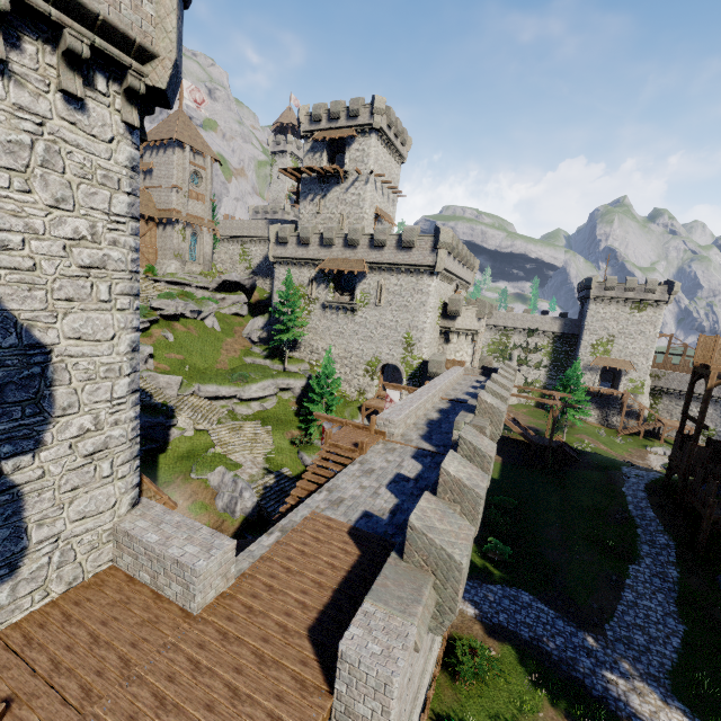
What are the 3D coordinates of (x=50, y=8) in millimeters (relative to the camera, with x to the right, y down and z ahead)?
(-4587, -5203, 5328)

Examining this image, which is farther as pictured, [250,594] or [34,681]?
[250,594]

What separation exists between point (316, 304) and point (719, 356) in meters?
34.9

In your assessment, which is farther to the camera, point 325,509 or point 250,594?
point 325,509

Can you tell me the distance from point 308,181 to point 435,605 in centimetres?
4843

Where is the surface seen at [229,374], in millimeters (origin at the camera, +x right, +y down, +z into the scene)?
(-12970, 1392, 35625)

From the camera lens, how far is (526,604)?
68.5 feet

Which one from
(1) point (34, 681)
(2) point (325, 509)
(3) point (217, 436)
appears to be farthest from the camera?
(3) point (217, 436)

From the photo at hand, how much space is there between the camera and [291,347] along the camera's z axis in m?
42.5

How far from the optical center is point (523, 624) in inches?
767

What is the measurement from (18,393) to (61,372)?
0.67 m

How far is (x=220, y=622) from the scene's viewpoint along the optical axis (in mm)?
6836

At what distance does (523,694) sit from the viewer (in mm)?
15734

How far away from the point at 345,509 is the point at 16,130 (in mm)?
10838

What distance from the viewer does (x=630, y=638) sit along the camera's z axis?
19.1m

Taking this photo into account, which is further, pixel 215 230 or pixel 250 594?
pixel 215 230

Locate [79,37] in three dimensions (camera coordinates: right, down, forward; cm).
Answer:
(-441, -506, 566)

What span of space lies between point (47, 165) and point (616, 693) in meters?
26.9

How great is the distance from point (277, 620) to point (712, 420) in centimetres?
7038

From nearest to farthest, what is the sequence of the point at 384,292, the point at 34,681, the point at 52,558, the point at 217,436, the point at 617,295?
the point at 34,681 < the point at 52,558 < the point at 217,436 < the point at 384,292 < the point at 617,295

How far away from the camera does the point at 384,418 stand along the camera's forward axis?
55.4 feet

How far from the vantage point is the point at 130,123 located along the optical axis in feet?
22.2

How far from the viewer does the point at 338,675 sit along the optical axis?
561 centimetres
